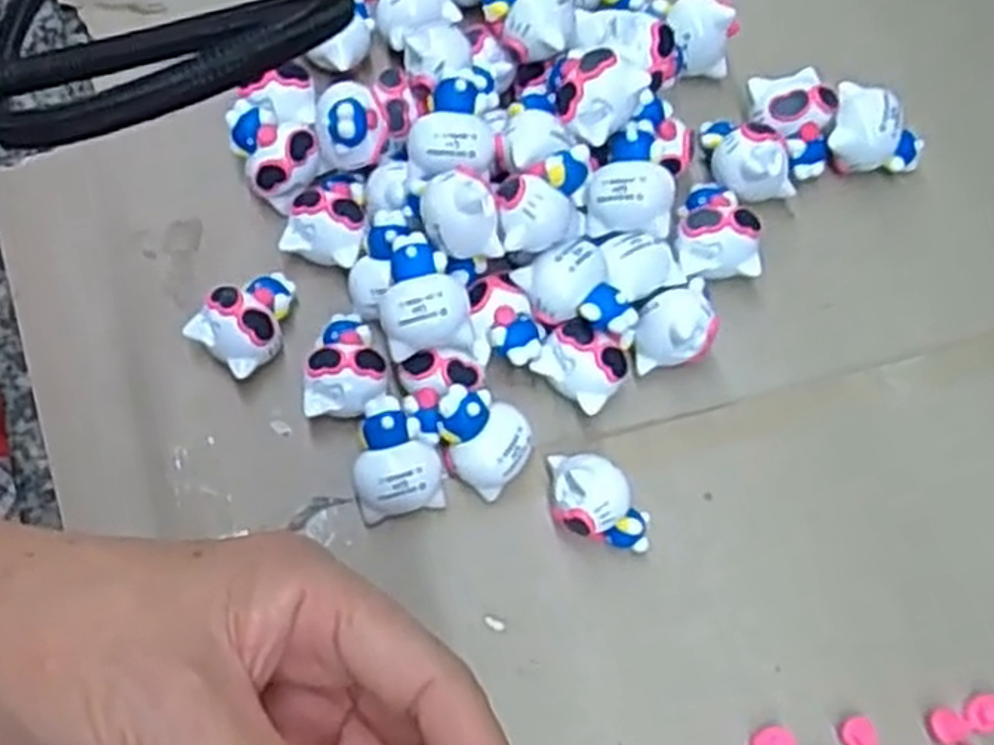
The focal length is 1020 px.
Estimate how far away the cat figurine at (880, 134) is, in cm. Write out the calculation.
Endpoints: (827, 143), (921, 143)
Actual size ≈ 3.1 cm
Size in pixels = 921 - 827 = 94 px
Depth = focal length × actual size / size in pixels = 1020 × 3.1 / 94 = 33.6 cm
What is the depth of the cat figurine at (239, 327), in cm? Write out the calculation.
Endpoints: (284, 274), (212, 358)
Actual size ≈ 3.4 cm
Size in pixels = √((284 - 212)² + (358 - 274)²) = 111 px
Depth = focal length × actual size / size in pixels = 1020 × 3.4 / 111 = 31.2 cm
